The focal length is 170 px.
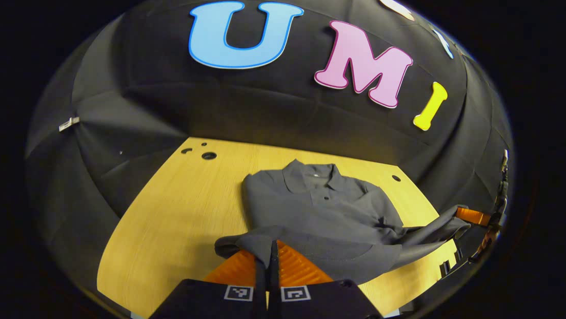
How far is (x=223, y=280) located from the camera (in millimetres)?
66

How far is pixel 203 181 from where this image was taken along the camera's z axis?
16.47 inches

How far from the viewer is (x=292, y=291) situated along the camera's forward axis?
57mm

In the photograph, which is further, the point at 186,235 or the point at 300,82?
the point at 300,82

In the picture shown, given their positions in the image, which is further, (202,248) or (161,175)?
(161,175)

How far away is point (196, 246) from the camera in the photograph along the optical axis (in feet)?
0.796

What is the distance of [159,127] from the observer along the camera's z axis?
0.517m

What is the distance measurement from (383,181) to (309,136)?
395 millimetres

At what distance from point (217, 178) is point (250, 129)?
258 millimetres

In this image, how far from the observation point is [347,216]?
0.384 m

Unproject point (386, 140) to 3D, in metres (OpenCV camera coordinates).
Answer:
(0.475, -0.106, 0.639)

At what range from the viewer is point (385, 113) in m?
0.539

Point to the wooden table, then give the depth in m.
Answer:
[171, 223], 0.269 m

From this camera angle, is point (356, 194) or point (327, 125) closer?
point (356, 194)

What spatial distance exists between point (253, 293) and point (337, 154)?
711 millimetres

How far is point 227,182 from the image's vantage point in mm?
438

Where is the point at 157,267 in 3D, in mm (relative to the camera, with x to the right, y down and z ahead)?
(-226, 221, 167)

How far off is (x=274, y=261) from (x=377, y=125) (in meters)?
0.672

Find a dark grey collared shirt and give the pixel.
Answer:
[320, 208]
